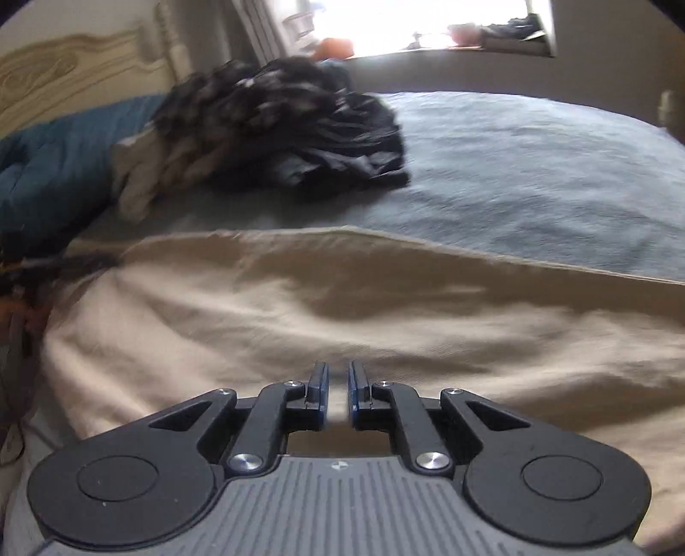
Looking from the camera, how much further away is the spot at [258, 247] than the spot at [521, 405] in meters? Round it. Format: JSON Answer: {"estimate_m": 0.14}
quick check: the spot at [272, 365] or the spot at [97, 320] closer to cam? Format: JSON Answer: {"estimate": "spot at [272, 365]"}
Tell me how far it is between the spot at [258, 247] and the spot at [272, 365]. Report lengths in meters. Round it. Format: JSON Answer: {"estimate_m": 0.12}
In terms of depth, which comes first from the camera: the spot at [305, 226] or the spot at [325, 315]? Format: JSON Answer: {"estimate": "spot at [325, 315]"}
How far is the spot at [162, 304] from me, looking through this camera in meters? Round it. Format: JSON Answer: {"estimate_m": 0.27}
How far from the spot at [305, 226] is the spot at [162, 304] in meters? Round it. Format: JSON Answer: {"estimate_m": 0.16}
